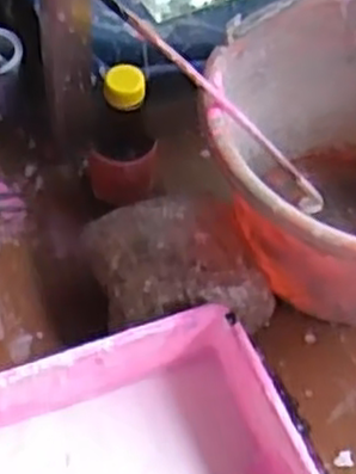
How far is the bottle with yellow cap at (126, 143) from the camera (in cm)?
69.1
